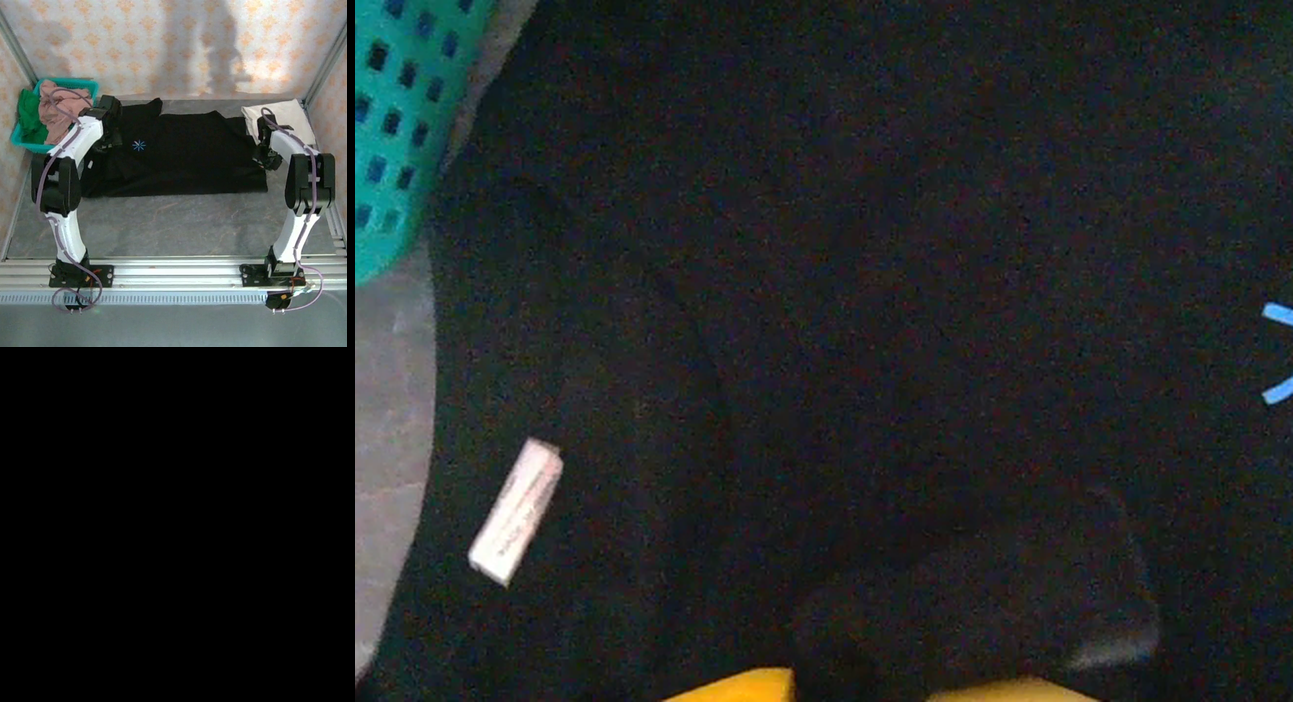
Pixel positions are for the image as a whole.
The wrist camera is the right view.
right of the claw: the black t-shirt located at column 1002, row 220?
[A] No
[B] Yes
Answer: [B] Yes
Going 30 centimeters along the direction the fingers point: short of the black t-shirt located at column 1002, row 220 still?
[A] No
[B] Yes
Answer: [A] No
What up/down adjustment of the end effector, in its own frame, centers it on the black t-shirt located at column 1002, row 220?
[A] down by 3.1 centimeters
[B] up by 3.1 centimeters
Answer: [B] up by 3.1 centimeters
